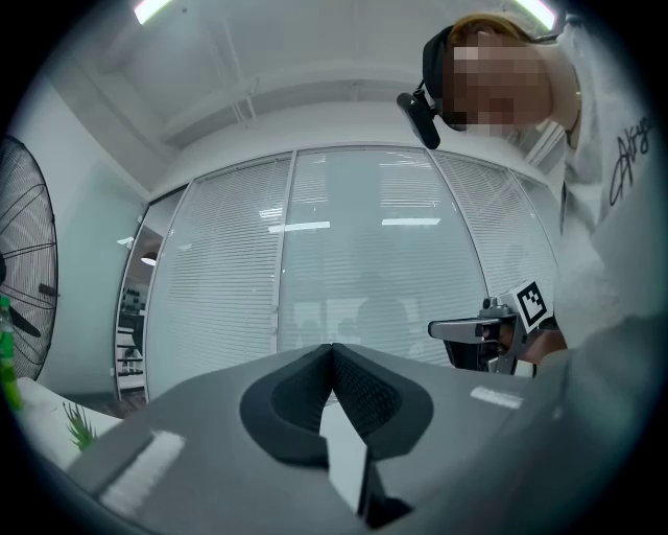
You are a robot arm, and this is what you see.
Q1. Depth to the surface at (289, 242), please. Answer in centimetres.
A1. 82.8 centimetres.

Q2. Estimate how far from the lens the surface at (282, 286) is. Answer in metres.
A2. 0.743 metres.

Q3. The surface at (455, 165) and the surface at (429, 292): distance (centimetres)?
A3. 120.4 centimetres.

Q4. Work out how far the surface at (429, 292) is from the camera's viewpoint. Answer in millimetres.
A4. 691 millimetres.

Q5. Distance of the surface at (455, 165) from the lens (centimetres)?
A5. 103.1 centimetres.

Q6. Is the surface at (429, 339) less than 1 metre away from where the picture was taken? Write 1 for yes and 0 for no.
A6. 1

